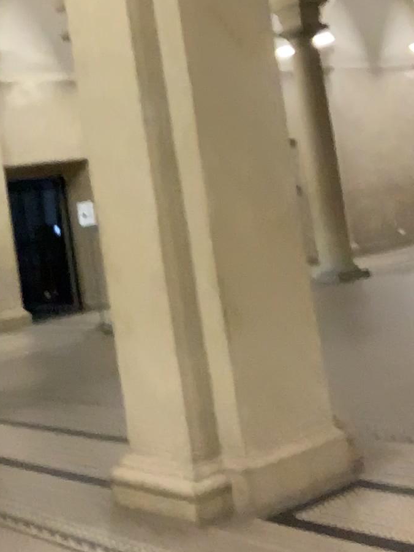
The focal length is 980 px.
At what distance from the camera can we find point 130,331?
5.02m

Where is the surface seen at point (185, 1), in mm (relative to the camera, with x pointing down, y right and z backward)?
(-1365, -102, -4798)

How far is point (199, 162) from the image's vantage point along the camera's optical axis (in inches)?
189

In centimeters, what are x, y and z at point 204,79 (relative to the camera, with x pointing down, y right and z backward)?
(-97, -1, -482)

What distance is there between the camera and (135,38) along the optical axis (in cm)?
481

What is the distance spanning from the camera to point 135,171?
4800 mm

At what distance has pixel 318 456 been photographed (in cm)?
511

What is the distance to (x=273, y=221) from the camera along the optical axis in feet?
16.1

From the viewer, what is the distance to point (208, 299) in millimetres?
4819

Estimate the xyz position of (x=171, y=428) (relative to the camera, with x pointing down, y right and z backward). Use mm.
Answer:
(751, -177, -4962)

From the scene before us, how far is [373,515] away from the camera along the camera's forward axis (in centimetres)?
475

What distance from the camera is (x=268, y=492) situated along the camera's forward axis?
4.96m
